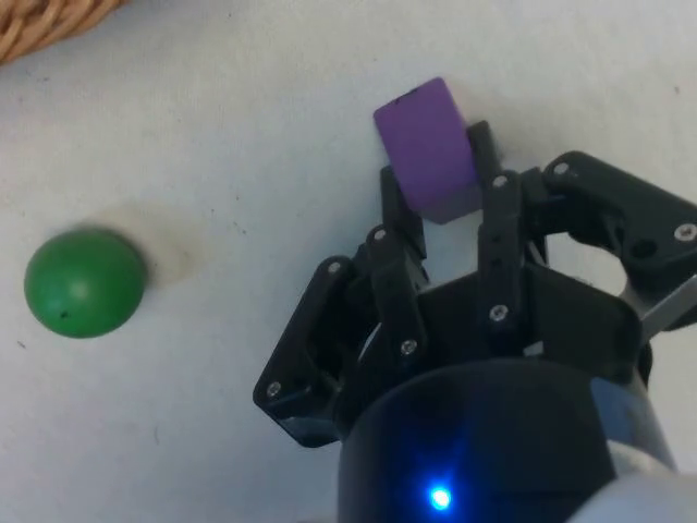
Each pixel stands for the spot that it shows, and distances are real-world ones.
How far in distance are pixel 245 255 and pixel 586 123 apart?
0.480ft

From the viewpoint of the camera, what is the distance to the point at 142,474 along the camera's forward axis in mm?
375

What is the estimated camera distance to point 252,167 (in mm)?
259

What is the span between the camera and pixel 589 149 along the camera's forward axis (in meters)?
0.256

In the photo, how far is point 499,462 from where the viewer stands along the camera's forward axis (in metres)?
0.106

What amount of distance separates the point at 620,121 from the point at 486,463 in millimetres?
185

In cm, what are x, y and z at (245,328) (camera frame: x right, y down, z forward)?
(-4.9, 2.6, 31.0)

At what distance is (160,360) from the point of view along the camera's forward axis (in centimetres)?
32.2

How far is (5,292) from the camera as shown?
0.296 meters

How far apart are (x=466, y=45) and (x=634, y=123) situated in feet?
0.237

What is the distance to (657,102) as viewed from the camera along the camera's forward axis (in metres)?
0.245

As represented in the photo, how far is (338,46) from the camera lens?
0.758ft

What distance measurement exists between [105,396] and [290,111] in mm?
183

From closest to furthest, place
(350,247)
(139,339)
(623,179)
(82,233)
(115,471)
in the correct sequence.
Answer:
(623,179), (82,233), (350,247), (139,339), (115,471)

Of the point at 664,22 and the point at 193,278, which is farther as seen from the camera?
the point at 193,278

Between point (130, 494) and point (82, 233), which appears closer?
point (82, 233)

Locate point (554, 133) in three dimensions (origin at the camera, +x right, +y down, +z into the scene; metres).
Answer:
(0.077, -0.053, 0.252)

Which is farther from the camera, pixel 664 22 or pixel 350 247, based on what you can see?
pixel 350 247

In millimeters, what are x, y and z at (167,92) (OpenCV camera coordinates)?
(-66, -65, 241)

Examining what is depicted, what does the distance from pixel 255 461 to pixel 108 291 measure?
157mm

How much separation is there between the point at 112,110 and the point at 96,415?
17.3 centimetres

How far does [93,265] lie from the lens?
0.821ft

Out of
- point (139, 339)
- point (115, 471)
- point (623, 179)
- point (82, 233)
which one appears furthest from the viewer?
point (115, 471)
